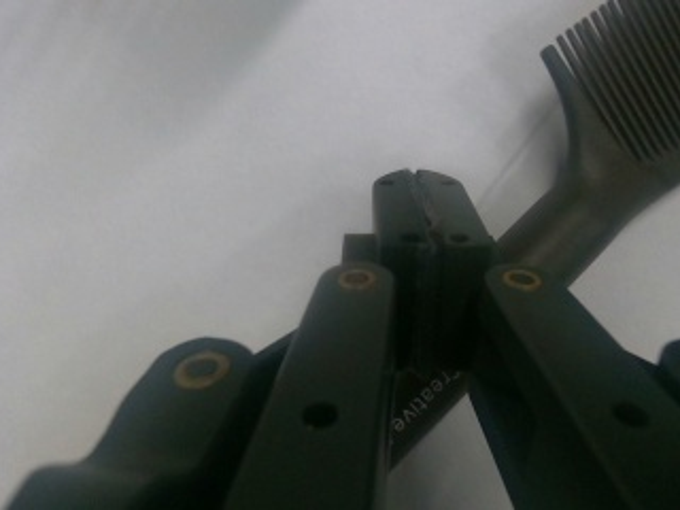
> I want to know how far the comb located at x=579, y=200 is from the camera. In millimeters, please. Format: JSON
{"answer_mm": 95}
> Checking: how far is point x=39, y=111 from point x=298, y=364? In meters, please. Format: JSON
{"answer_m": 0.097}
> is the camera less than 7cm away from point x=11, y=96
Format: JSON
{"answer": false}
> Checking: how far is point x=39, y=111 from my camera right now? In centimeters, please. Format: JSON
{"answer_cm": 11.5}
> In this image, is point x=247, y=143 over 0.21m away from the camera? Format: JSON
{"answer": false}
